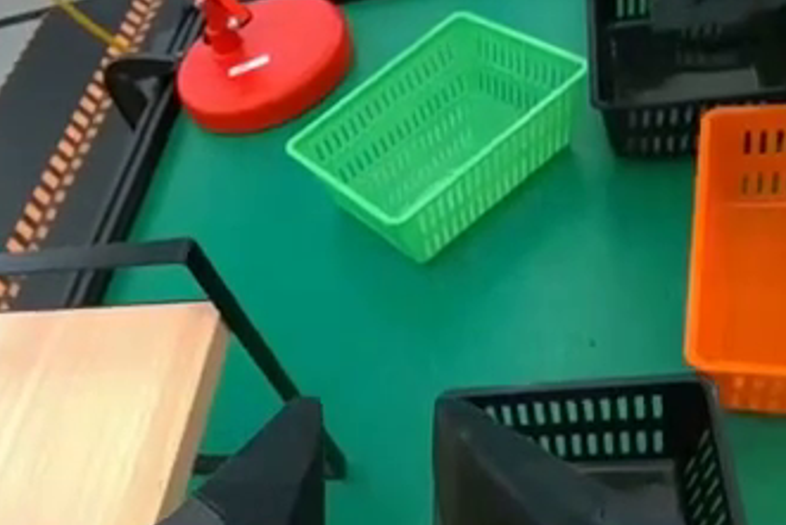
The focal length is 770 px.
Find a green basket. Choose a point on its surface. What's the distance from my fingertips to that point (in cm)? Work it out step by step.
Where the fingertips would meet: pixel (379, 440), depth: about 11.0 cm
Green basket: pixel (447, 129), depth: about 53.1 cm
Forward = object depth - fingertip depth = 53.1 - 11.0 = 42.1 cm
Right of the fingertips: about 8.6 cm
Down from the fingertips: about -14.1 cm
Distance = sqrt(forward^2 + right^2 + down^2) = sqrt(42.1^2 + 8.6^2 + (-14.1)^2) = 45.2 cm
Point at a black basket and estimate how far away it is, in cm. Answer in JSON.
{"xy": [637, 428], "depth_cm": 34.0}
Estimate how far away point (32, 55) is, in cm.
276.6
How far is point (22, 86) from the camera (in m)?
2.64
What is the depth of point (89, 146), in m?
2.26
